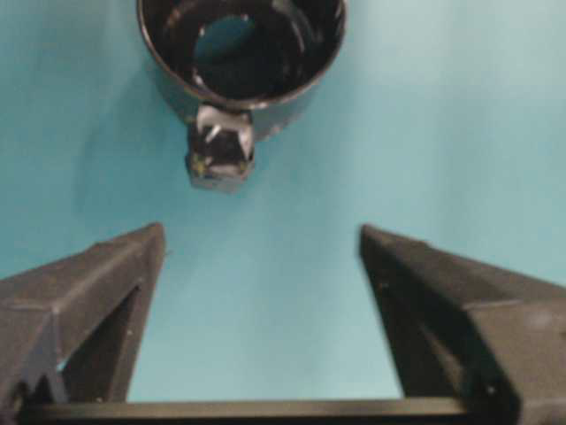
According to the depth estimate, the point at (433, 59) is 268 millimetres from the camera.
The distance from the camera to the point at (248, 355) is 238 millimetres.
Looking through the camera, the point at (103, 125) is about 245 millimetres away.
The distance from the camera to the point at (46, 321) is 91 millimetres.
